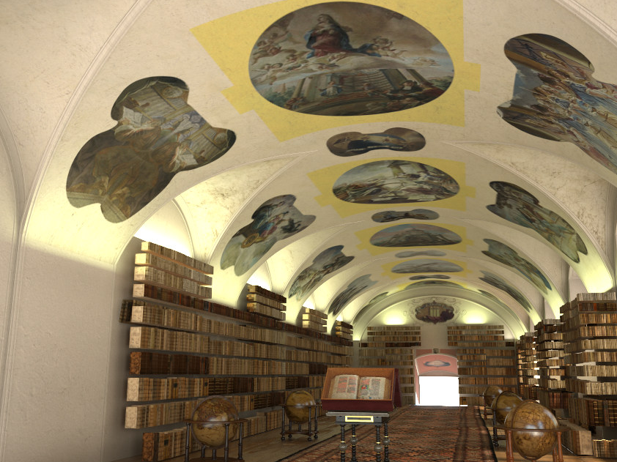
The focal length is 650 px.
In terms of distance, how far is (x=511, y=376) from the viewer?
39996 mm

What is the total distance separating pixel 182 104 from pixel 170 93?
510 mm

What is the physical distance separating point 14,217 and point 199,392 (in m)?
7.68

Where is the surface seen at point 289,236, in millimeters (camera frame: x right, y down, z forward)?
(-662, 175, 22098)

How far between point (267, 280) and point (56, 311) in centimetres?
1393

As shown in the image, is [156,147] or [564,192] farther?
[564,192]

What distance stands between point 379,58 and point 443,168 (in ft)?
21.4

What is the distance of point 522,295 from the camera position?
31.8m

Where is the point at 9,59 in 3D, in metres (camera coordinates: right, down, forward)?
(-4.66, -2.67, 10.07)

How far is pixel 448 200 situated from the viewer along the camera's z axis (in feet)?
68.6

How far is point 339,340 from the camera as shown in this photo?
36349mm

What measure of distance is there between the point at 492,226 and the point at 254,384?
9946mm

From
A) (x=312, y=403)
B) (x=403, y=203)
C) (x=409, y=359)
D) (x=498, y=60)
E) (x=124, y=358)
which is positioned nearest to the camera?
(x=498, y=60)

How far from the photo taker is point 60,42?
985cm

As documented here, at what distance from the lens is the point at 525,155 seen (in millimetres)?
15395

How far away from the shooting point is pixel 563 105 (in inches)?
446

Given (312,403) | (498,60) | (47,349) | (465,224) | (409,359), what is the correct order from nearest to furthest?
1. (498,60)
2. (47,349)
3. (312,403)
4. (465,224)
5. (409,359)

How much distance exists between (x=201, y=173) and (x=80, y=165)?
361cm

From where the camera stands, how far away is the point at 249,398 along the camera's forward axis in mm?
20963

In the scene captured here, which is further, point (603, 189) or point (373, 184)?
point (373, 184)

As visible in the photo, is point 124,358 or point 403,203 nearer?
point 124,358

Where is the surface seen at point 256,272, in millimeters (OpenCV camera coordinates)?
(-1944, 1544, 24436)

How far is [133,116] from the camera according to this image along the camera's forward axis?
1181 centimetres
